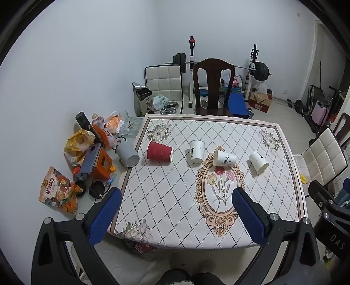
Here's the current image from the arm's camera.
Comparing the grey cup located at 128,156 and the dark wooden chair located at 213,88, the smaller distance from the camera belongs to the grey cup.
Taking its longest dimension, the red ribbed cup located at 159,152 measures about 11.1 centimetres.
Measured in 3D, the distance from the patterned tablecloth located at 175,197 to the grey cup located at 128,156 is 26.9 centimetres.
